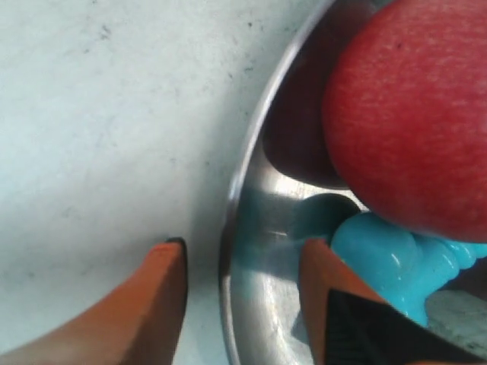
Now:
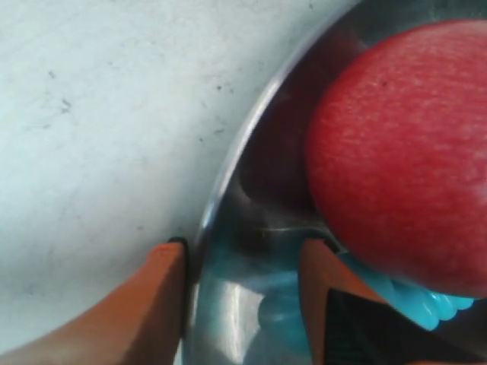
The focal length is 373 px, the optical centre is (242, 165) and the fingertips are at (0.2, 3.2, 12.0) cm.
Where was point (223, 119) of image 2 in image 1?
[252, 57]
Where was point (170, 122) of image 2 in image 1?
[202, 56]
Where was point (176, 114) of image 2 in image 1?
[208, 47]
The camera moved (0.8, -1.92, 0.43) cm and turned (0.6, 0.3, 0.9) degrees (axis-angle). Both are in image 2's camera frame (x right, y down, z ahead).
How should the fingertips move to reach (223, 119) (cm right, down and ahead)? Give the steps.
In image 1: (252, 57)
Lens distortion: small
With the camera's turn undone = (252, 57) rotated by (-0.6, -0.3, -0.9) degrees = (248, 61)
Parallax in y = 61 - 119 = -58 px
Pixels from centre = 61 - 165 = -104 px
Depth = (focal length * move down - pixels from centre * move ahead) / parallax = (373 * (-1.92) - (-104) * 0.43) / (-58) = (-716.16 - (-44.72)) / (-58) = -671.44 / (-58) = 11.6 cm
Right of the camera = (x - centre x) * depth / focal length = (223 - 242) * 11.6 / 373 = -0.6 cm
Down from the camera = (y - centre y) * depth / focal length = (119 - 165) * 11.6 / 373 = -1.4 cm
From the fingertips = (right, down, depth) - fingertips = (-0.6, -1.4, 11.6) - (0.2, 3.2, 12.0) = (-0.8, -4.6, -0.4) cm
Between the fingers? no
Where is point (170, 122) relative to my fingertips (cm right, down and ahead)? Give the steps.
In image 1: (202, 56)
Lens distortion: small
With the camera's turn undone = (202, 56) rotated by (-0.6, -0.3, -0.9) degrees = (198, 61)
Parallax in y = 61 - 122 = -61 px
Pixels from centre = 61 - 165 = -104 px
Depth = (focal length * move down - pixels from centre * move ahead) / parallax = (373 * (-1.92) - (-104) * 0.43) / (-61) = (-716.16 - (-44.72)) / (-61) = -671.44 / (-61) = 11.0 cm
Right of the camera = (x - centre x) * depth / focal length = (170 - 242) * 11.0 / 373 = -2.1 cm
Down from the camera = (y - centre y) * depth / focal length = (122 - 165) * 11.0 / 373 = -1.3 cm
From the fingertips = (right, down, depth) - fingertips = (-2.1, -1.3, 11.0) - (0.2, 3.2, 12.0) = (-2.3, -4.5, -1.0) cm
Between the fingers? no
